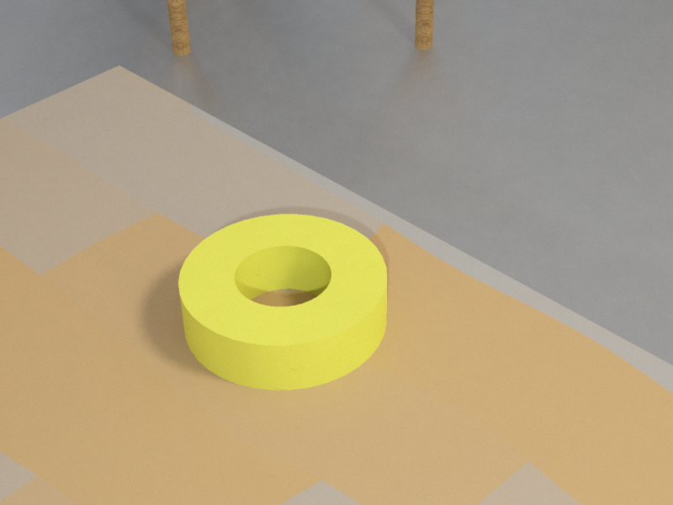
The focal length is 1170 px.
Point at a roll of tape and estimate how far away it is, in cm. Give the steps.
Pixel: (283, 333)
Endpoints: (182, 307), (386, 297)
Apparent size = sqrt((386 - 182)^2 + (307 - 297)^2) = 204 px
Physical size ≈ 6.5 cm
Depth = focal length * physical size / apparent size = 1170 * 6.5 / 204 = 37.3 cm
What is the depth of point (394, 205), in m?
1.50
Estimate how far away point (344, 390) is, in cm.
37.0
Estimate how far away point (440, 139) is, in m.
1.63
